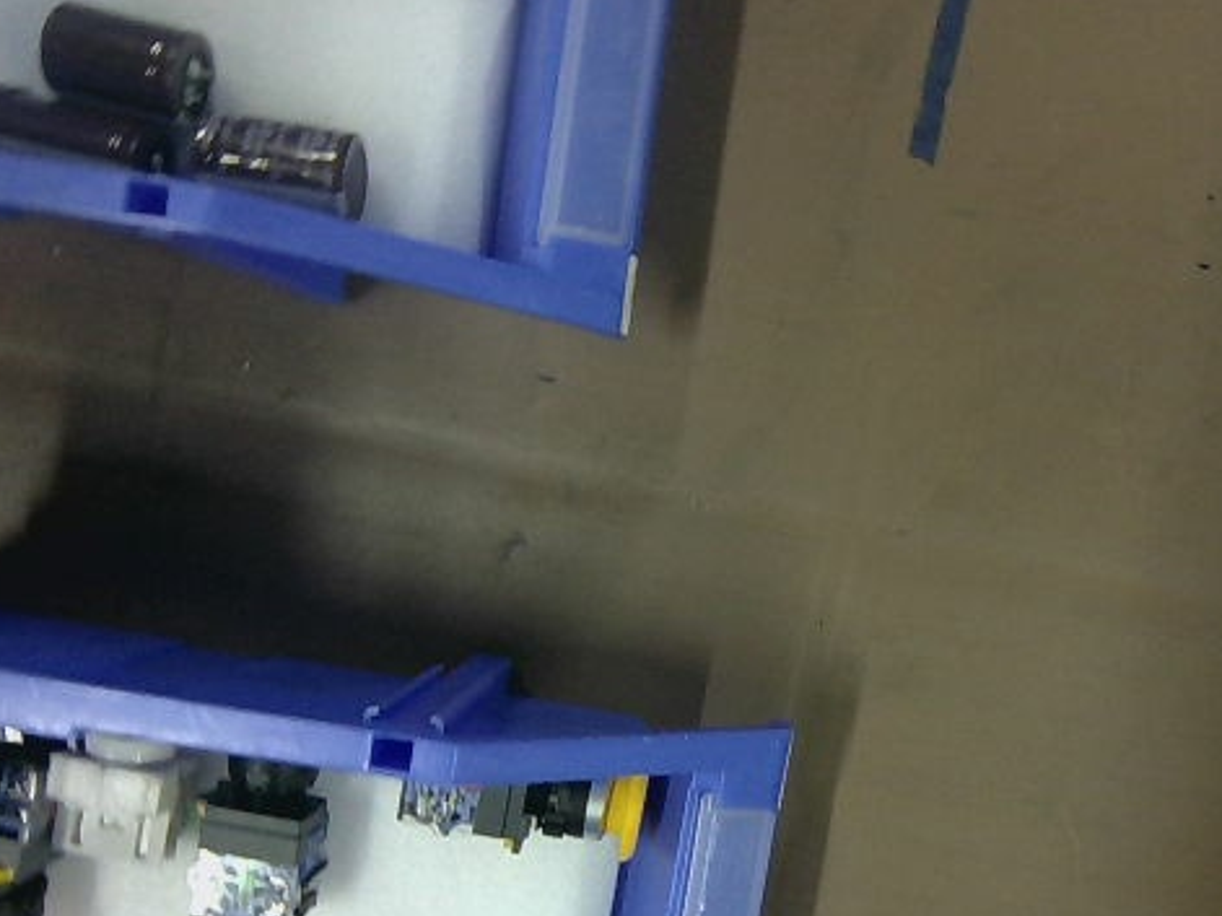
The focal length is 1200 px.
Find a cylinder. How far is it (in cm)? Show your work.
Pixel: (115, 60)
Edges: (117, 101), (135, 23)
Apparent span = √((135 − 117)² + (101 − 23)²) = 80 px
Physical span ≈ 2.5 cm
Distance from the camera = focal length × physical span / apparent span = 1200 × 2.5 / 80 = 37.5 cm
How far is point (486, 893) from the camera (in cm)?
42.9
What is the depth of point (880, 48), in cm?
42.4
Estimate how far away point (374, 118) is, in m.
0.410
